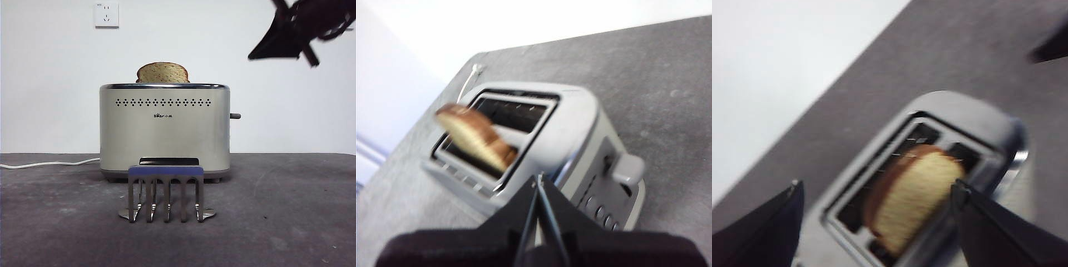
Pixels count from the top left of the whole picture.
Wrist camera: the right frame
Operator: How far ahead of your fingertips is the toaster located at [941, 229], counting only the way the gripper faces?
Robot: around 15.4 centimetres
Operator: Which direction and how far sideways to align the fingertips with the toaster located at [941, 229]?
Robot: right 5.8 centimetres
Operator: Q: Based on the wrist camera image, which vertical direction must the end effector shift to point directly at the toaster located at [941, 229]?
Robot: down
